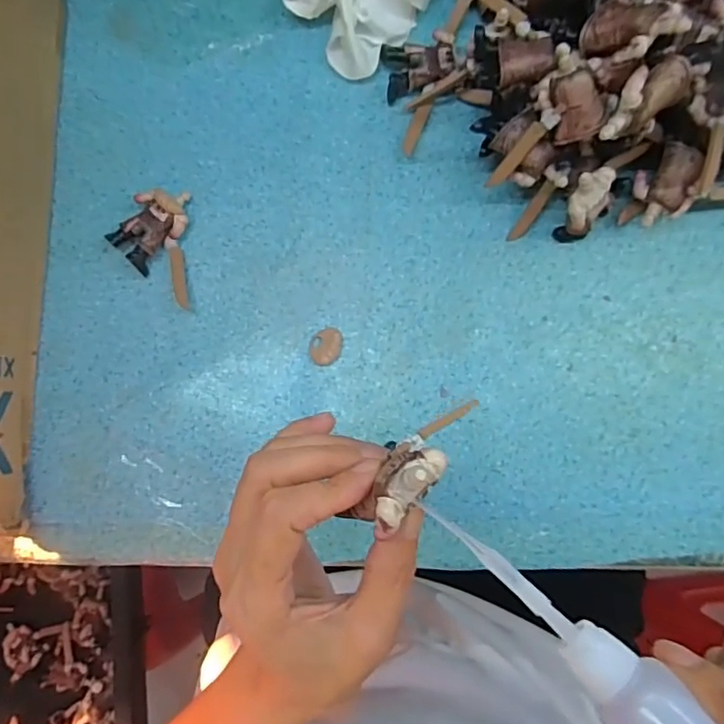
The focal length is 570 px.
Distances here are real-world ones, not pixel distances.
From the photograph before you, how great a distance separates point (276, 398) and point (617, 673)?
247 mm

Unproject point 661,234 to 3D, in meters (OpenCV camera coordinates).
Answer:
(0.190, -0.083, 0.376)

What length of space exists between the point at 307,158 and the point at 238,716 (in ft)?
1.053

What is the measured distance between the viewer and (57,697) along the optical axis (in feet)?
2.079

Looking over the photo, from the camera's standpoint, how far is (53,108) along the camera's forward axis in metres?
0.374

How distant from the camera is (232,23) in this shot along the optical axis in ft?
1.265

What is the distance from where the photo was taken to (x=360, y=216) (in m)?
0.376

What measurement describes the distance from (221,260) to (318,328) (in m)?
0.081

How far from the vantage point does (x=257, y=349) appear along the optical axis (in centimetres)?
36.7

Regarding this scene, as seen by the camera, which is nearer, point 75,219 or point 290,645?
point 290,645

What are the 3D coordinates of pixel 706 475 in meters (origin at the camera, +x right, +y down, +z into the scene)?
(0.211, 0.069, 0.367)

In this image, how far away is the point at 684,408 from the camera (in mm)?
369

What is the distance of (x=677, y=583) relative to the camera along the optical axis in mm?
940

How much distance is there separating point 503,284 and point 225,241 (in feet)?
0.610

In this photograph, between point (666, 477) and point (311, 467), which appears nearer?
point (311, 467)

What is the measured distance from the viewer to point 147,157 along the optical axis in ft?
1.249

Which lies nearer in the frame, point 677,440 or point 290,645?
point 290,645

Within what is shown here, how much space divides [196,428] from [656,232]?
12.64 inches

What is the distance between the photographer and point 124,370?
36.6 cm

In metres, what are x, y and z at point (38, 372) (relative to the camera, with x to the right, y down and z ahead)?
(-0.219, 0.006, 0.370)

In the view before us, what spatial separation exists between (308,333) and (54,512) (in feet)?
0.666
